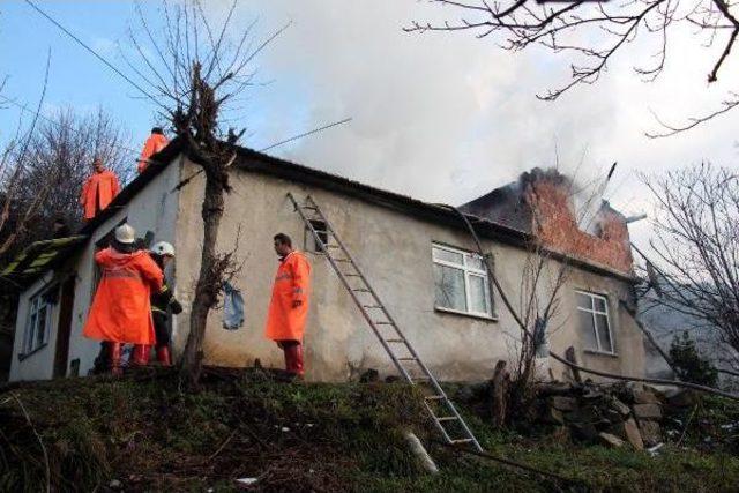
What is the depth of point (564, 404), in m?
9.55
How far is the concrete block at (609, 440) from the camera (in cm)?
898.4
